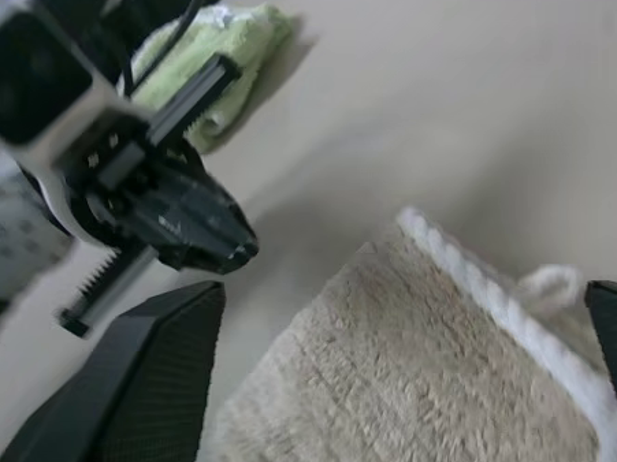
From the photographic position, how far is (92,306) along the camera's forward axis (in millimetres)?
220

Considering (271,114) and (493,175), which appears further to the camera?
(271,114)

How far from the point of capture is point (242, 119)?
0.450m

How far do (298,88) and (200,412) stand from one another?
0.368m

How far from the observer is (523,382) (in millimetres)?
169

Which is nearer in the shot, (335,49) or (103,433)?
(103,433)

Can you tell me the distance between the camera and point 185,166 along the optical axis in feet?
0.695

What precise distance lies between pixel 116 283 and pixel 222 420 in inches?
3.10

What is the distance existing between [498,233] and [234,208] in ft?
0.362

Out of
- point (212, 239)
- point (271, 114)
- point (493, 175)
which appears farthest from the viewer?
point (271, 114)

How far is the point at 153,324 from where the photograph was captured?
2.99 inches

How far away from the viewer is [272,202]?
34.2 cm

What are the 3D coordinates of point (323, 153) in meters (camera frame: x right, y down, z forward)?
(0.010, -0.049, 0.345)

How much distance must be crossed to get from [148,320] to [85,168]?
15.9 cm

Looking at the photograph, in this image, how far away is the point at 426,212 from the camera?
0.814ft

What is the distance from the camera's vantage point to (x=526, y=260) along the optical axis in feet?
0.665

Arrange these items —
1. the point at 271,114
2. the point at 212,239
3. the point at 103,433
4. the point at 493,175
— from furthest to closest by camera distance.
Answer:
1. the point at 271,114
2. the point at 493,175
3. the point at 212,239
4. the point at 103,433

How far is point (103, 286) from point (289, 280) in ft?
0.303

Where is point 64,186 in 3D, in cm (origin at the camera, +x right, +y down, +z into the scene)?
(-9.6, -1.8, 22.2)

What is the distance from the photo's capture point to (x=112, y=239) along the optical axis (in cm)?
23.2

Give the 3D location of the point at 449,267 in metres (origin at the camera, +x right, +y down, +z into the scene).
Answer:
(0.057, 0.015, 0.216)

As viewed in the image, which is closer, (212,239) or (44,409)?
(44,409)

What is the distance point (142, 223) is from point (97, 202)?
0.025m
